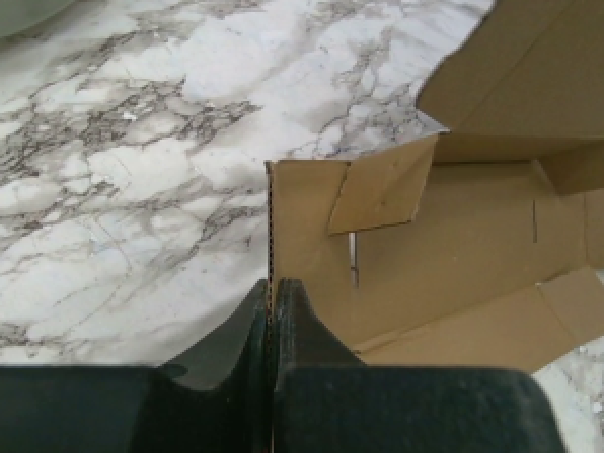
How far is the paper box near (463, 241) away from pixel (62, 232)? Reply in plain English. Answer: Around 222 mm.
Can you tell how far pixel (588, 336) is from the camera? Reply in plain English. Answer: About 288 mm from the camera.
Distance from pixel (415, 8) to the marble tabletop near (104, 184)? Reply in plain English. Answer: About 388 mm apart.
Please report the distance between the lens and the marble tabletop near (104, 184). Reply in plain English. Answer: 249 mm from the camera.
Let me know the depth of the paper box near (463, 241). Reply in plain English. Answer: 259 mm.
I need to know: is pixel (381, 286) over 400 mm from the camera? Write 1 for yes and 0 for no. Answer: 0
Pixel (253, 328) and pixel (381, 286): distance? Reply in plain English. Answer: 139 mm or so.
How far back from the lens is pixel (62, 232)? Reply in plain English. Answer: Pixel (62, 232) sits about 227 mm away.
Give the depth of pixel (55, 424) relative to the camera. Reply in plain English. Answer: Estimated at 30 mm.
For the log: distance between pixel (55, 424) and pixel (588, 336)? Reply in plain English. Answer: They're about 336 mm apart.
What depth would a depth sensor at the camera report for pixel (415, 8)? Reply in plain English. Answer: It's roughly 476 mm from the lens.
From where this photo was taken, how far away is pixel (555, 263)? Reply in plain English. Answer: Approximately 304 mm.
